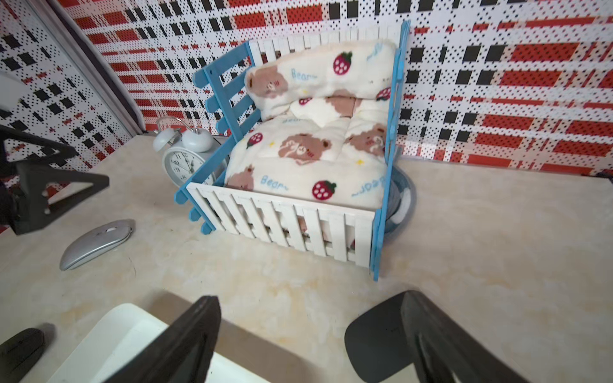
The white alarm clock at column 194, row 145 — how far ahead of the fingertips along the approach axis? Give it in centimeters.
about 29.1cm
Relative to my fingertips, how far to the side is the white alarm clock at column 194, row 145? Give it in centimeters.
19.4cm to the left
